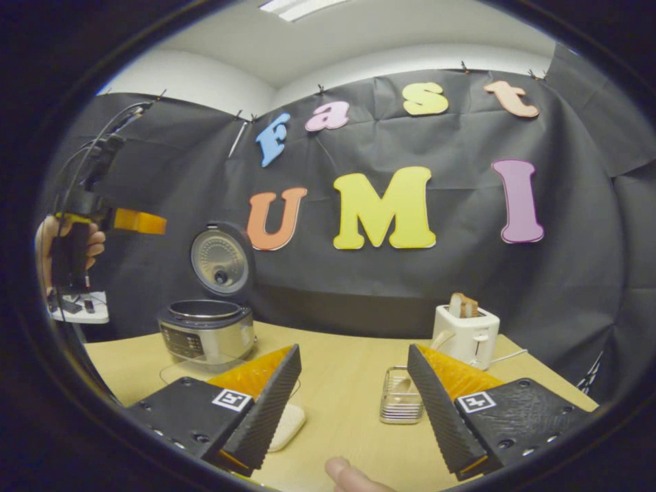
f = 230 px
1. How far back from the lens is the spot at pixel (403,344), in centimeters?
61.4 centimeters
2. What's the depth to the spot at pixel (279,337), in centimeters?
72.1 centimeters
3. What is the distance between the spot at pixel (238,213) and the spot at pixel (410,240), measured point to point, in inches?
33.8 inches
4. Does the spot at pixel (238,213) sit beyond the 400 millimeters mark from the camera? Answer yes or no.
Yes
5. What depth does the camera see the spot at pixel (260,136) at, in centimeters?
120.3 centimeters
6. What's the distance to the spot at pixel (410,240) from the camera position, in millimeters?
673 millimeters
